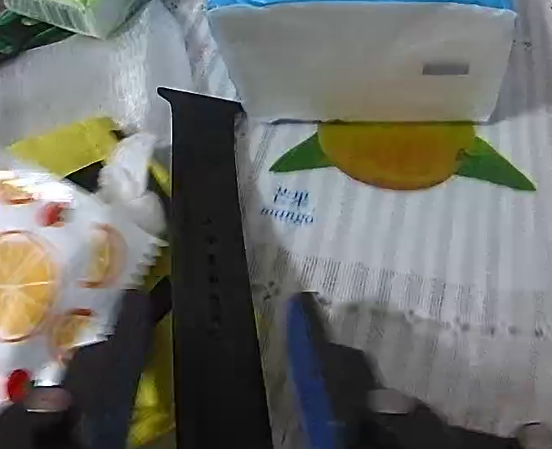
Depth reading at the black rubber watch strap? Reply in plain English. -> In camera coordinates, the black rubber watch strap has a depth of 4.9 in.
